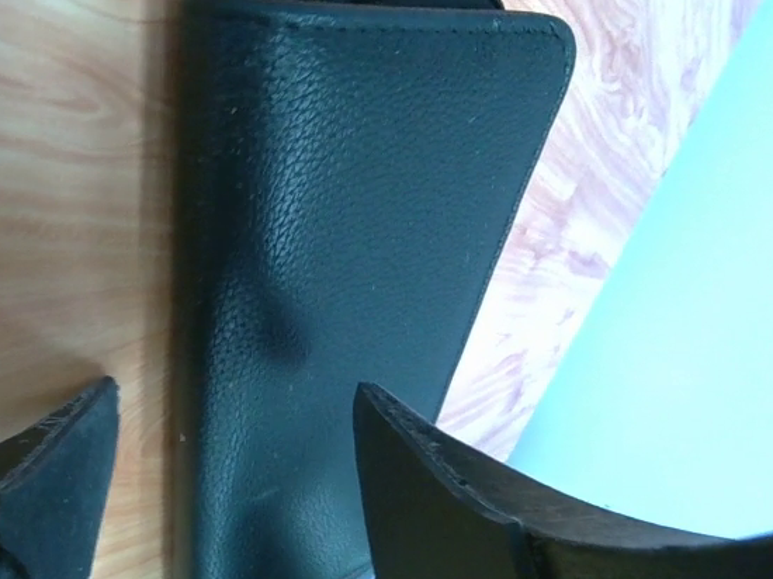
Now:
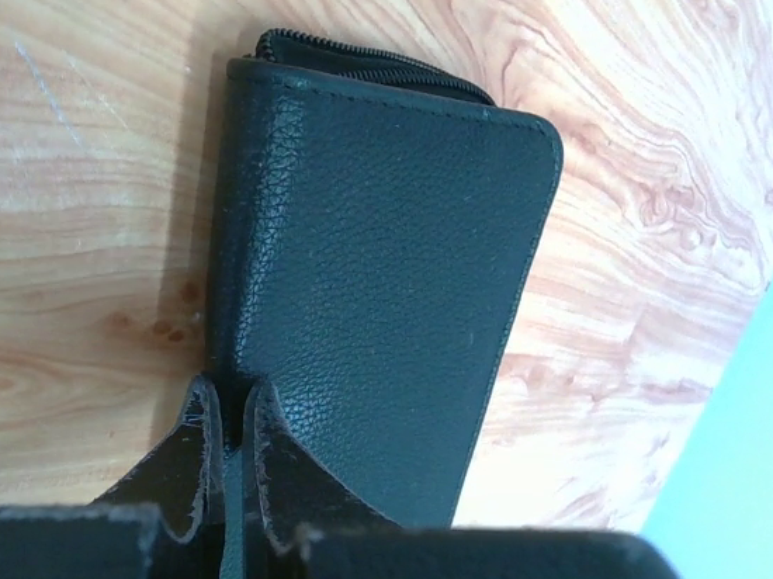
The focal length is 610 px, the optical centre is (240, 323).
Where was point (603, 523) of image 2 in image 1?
[519, 385]
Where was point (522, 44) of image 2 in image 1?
out of view
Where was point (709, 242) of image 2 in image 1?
[638, 113]
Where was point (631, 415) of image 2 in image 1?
[557, 280]
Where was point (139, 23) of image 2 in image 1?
out of view
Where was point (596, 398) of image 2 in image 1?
[537, 256]
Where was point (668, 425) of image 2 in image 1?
[577, 297]
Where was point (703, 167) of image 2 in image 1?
[651, 30]
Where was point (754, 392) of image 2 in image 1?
[644, 271]
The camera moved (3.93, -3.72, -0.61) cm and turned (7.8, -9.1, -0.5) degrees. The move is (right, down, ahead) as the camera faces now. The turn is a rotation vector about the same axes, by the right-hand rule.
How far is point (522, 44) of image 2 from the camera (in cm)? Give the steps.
In image 1: out of view, so can't triangulate
Depth by eye ≈ 19.2 cm
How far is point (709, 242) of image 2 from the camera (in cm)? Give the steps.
In image 1: (638, 113)
Lens distortion: small
Without the rotation = (638, 113) rotated by (-7.8, 9.1, 0.5) degrees = (775, 186)
Shift in x = 775 − 709 = 66 px
Pixels from centre = 775 − 240 = 535 px
Depth = (focal length × move right − pixels from centre × move ahead) ÷ shift = (610 × 3.93 − 535 × (-0.61)) ÷ 66 = (2397.3 − (-326.35)) ÷ 66 = 2723.65 ÷ 66 = 41.3 cm
